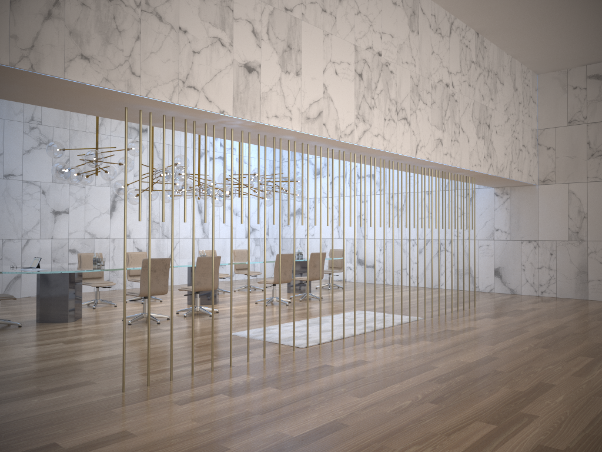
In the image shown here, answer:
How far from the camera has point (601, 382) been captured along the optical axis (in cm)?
482

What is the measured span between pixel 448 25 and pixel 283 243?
9.80 metres

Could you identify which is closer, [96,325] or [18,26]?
[18,26]

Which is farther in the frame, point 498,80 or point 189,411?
point 498,80

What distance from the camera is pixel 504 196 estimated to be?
12.3 m

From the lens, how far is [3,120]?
1087 cm

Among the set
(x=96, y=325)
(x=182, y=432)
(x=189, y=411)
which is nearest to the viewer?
(x=182, y=432)

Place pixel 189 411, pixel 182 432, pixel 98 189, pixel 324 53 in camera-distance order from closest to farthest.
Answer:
pixel 182 432 < pixel 189 411 < pixel 324 53 < pixel 98 189

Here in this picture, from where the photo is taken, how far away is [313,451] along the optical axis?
326 centimetres

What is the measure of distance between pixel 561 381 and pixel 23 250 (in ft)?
34.4

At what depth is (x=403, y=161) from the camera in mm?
8104

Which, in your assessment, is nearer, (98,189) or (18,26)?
(18,26)

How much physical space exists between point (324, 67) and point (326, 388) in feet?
11.9

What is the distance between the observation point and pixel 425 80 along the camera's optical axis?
7.92 m

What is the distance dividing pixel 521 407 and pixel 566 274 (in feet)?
27.2

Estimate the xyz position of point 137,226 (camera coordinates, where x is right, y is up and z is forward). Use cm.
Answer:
(-413, -1, 1316)

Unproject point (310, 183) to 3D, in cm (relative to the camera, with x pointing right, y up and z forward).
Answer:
(30, 131, 1629)

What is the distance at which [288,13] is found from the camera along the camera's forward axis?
5669mm

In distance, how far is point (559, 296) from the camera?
11424 mm

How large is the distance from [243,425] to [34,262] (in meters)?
5.77

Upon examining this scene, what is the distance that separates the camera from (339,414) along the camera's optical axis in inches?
155

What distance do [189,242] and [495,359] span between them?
10129 millimetres

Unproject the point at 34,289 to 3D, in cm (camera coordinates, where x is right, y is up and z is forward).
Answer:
(-577, -138, 1131)
